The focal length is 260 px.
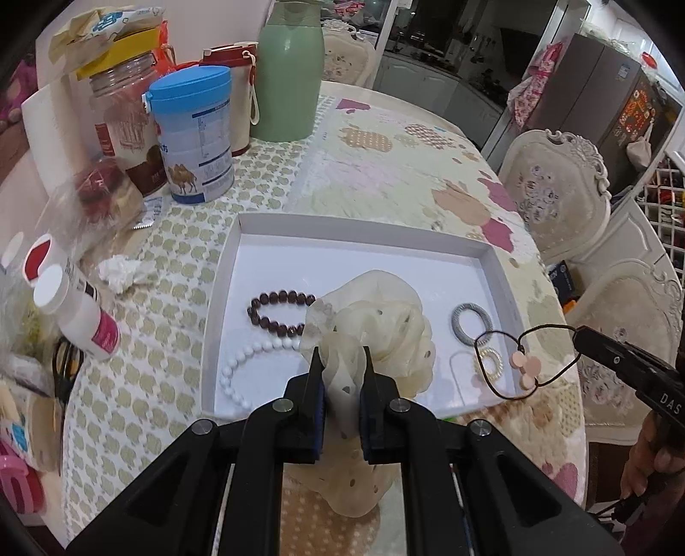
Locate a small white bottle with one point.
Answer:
(79, 317)

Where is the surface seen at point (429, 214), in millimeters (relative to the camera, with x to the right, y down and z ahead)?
(134, -114, 383)

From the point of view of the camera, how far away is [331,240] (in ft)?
1.016

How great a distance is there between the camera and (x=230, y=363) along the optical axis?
0.687 ft

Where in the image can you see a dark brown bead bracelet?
[278,310]

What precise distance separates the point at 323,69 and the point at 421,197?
0.297 meters

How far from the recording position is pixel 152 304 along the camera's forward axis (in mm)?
223

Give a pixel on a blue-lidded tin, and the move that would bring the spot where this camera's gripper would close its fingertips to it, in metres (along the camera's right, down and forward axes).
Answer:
[195,137], offset (-0.166, -0.204, 0.097)

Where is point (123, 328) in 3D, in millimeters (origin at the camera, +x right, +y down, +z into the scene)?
(-229, 43, 202)

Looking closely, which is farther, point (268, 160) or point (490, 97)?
point (490, 97)

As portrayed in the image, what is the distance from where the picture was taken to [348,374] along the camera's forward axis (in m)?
0.105

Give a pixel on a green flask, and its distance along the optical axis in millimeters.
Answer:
(291, 73), 313 millimeters

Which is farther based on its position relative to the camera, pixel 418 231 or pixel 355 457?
pixel 418 231

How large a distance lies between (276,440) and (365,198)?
35.4 centimetres

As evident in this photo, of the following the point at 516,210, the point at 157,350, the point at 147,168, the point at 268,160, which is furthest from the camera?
the point at 516,210

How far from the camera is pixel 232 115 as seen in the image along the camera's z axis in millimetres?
294

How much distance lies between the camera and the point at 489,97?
1.786 m

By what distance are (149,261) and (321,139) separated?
1.211 ft

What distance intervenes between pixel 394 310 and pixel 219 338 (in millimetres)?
171

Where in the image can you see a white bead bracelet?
(253,364)

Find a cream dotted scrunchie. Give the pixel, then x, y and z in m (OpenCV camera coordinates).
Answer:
(377,329), at (0.016, 0.020, 0.123)

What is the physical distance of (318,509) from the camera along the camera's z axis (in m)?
0.163

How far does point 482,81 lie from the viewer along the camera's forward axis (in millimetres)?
2071
